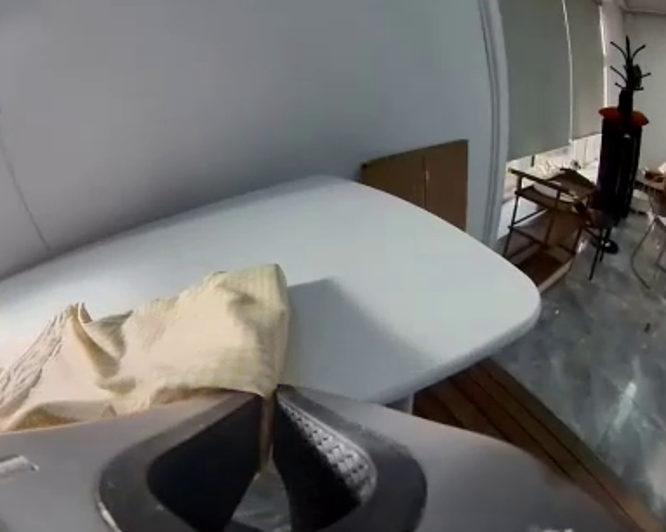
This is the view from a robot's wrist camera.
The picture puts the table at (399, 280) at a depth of 26.6 centimeters.
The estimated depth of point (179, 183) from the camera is 64.2 centimeters.
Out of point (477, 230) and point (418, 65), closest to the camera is point (418, 65).
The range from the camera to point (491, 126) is 116.7 centimeters.
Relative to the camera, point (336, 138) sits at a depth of 81.9 centimeters.
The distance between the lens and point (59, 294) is 31.9 centimeters.
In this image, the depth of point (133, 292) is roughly 30.3 centimeters.
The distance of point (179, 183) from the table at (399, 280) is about 67.0 centimeters.
